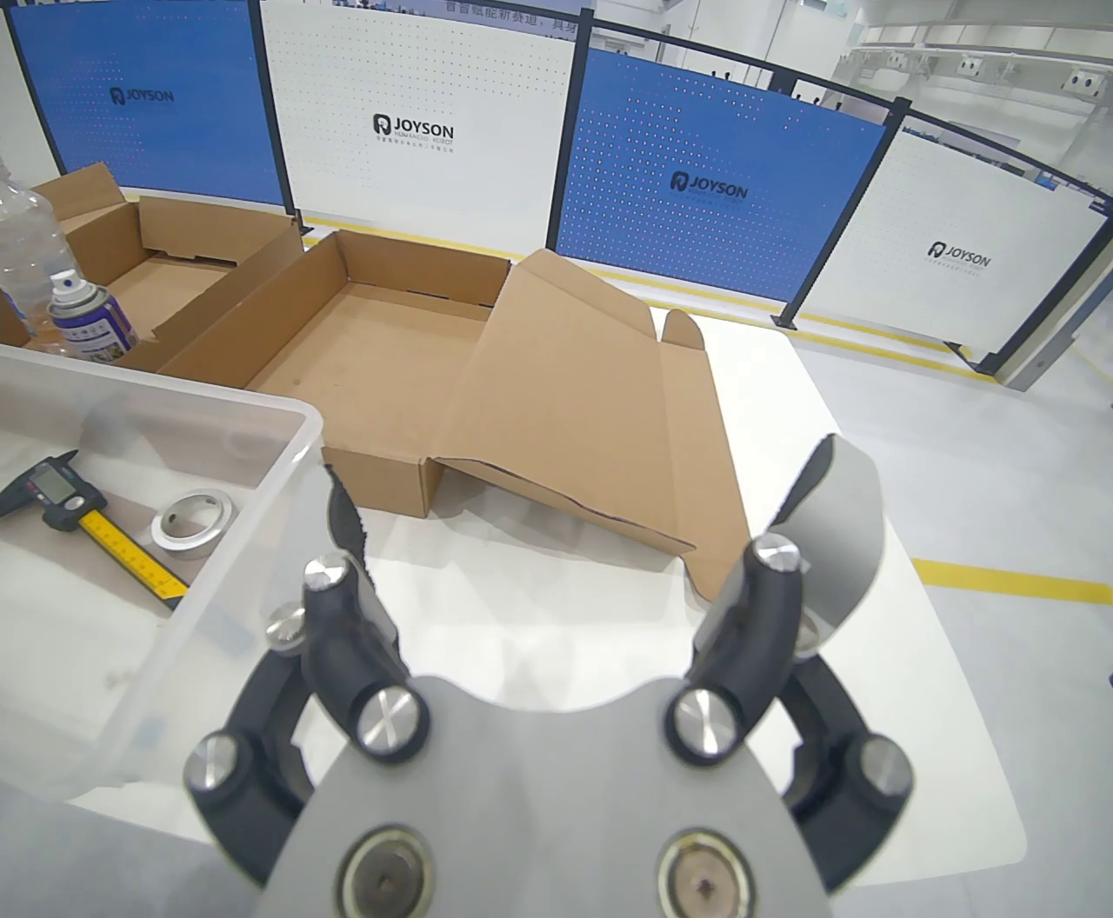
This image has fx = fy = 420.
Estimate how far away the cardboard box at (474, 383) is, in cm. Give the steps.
Real size ≈ 48.0 cm
Edges: (224, 317), (729, 451)
Apparent size = √((729 − 224)² + (451 − 317)²) = 522 px
Distance = focal length × real size ÷ apparent size = 420 × 48.0 ÷ 522 = 38.6 cm
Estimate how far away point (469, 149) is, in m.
2.054
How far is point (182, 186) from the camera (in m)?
2.282
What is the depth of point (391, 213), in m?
2.325
